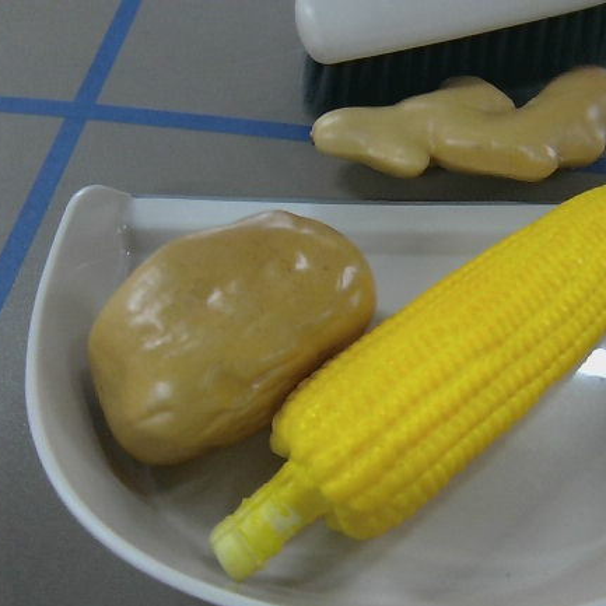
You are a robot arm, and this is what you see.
Am I right that the brown potato @ [237, 308] is wider than 1 in?

yes

Next: overall length of the brown potato @ [237, 308]. Tell me briefly.

Around 3.5 in long.

